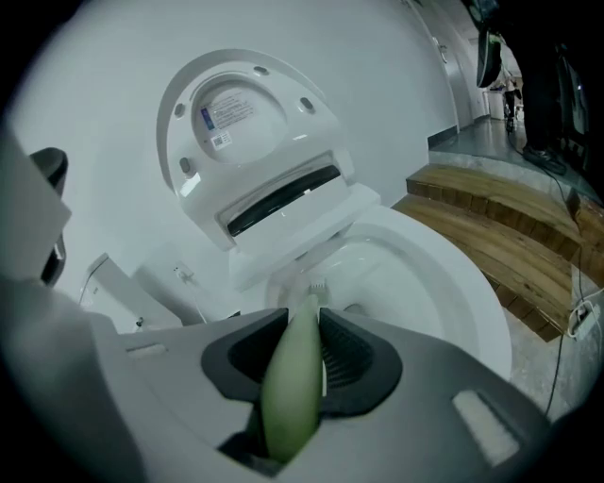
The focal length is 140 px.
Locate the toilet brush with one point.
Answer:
(293, 377)

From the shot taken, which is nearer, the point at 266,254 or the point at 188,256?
the point at 266,254

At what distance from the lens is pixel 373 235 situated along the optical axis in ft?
0.99

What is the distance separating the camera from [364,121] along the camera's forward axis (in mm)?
495

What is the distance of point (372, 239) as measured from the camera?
12.31 inches

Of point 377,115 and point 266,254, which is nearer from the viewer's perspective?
point 266,254

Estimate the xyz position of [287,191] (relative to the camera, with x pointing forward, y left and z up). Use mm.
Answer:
(302, 37, 106)

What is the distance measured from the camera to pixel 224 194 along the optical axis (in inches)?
10.02

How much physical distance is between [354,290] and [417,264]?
201 millimetres

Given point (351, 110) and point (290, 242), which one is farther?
point (351, 110)

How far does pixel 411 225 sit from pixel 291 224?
0.24 metres

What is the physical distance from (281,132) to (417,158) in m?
0.93

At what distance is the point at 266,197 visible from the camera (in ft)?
1.00

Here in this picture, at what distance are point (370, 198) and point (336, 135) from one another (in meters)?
0.17

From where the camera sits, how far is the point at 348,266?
0.38 metres

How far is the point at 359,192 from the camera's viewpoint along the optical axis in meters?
0.33

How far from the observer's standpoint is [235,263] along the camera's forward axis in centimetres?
30.7

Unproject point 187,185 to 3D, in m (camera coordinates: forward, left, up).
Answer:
(0.224, 0.231, 0.107)
